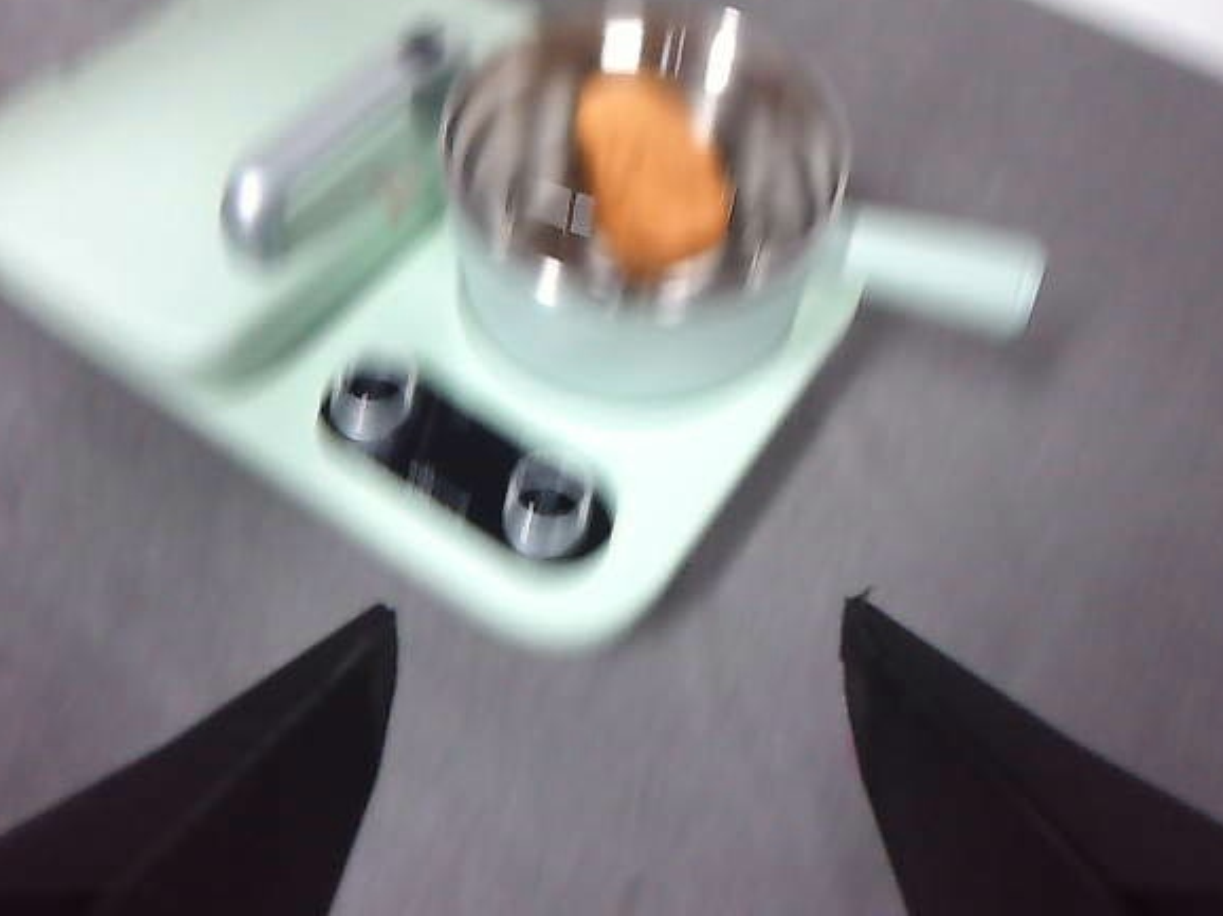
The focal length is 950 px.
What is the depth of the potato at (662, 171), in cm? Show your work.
Real size ≈ 5.3 cm
Endpoints: (587, 187), (717, 160)
Apparent size = √((717 - 587)² + (187 - 160)²) = 133 px
Distance from the camera = focal length × real size / apparent size = 950 × 5.3 / 133 = 37.9 cm
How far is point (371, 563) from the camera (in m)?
0.417
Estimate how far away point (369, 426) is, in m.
0.369
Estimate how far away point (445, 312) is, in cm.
41.6
